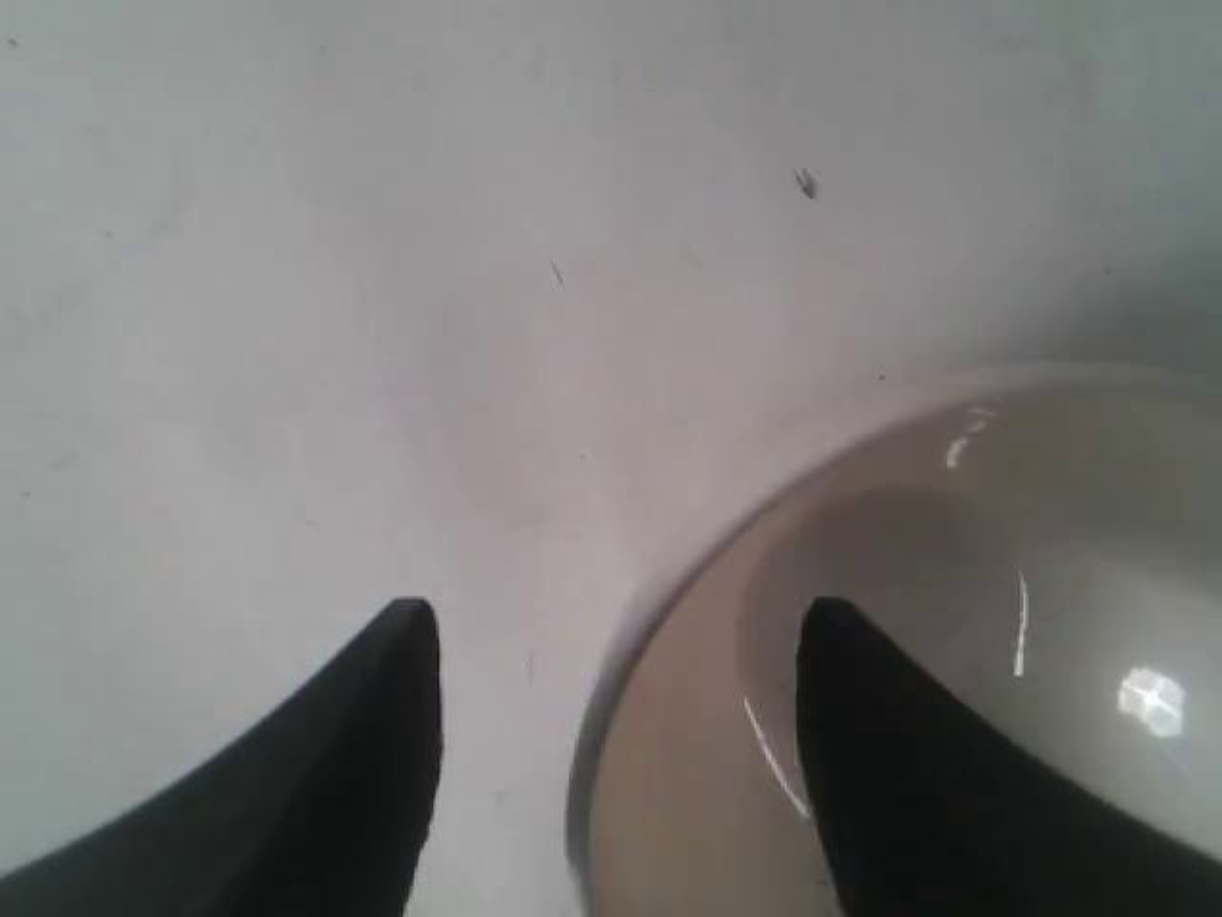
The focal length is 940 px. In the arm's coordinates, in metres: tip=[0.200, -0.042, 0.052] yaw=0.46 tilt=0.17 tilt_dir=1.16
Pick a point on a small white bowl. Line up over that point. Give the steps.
Small white bowl: at (955, 574)
Spot straight below the gripper: (587, 549)
Offset right in the picture ≈ 0.063 m
Offset up in the picture ≈ -0.006 m
Picture right, in the arm's axes = (cos(yaw), sin(yaw)) = (cos(0.46), sin(0.46)) = (0.896, 0.444)
Picture up, in the arm's axes = (-sin(yaw), cos(yaw)) = (-0.444, 0.896)
Move = offset right · picture right + offset up · picture up = 0.063 · (0.896, 0.444) + (-0.006) · (-0.444, 0.896) = (0.059, 0.023) m
New position = tip + move = (0.200, -0.042) + (0.059, 0.023) = (0.259, -0.019) m
Length of the move = √(0.059² + 0.023²) = 0.063 m
Lined up before the move (within 0.02 m)? 0.063 ≥ 0.02, so no
